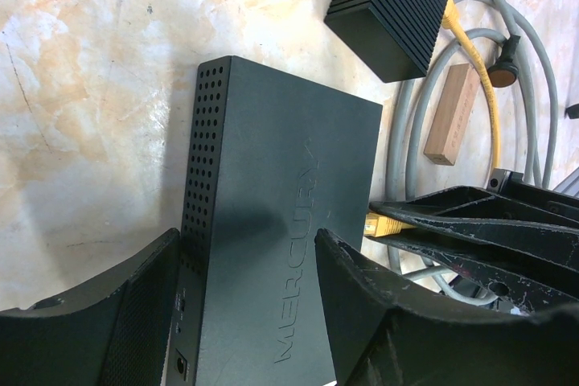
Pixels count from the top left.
Query: From the yellow plug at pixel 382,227, which vertical direction in the image leads to the wooden block at pixel 460,88? Say up or down.
Result: up
Query: Quick one: the wooden block at pixel 460,88 narrower than 0.014 metres?
Result: no
